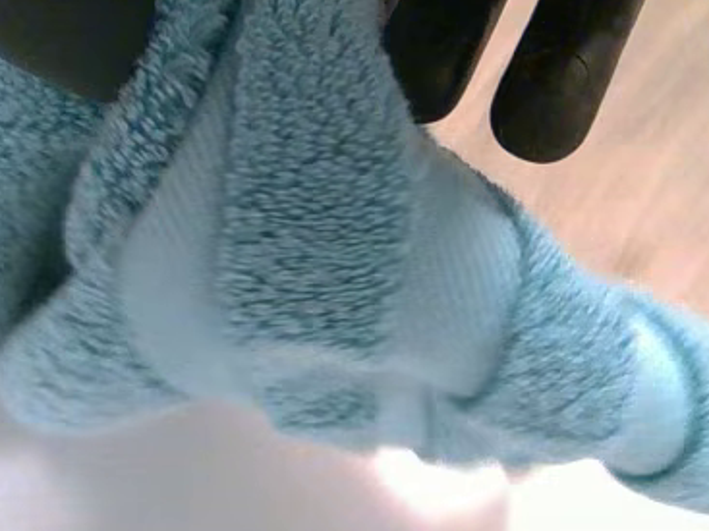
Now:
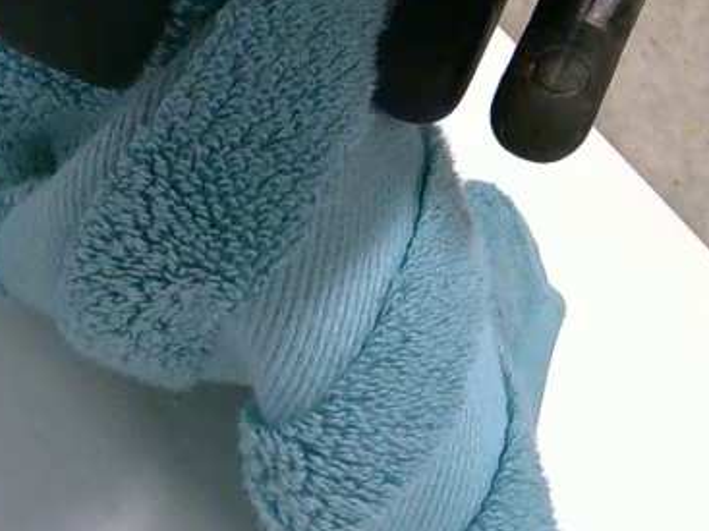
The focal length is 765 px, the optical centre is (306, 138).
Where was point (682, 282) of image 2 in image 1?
out of view
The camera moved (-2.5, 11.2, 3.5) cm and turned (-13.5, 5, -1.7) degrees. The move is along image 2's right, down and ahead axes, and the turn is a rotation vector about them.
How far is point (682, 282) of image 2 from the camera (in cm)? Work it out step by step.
Same point in image 1: out of view, so can't triangulate
Depth by eye ≈ 56.6 cm
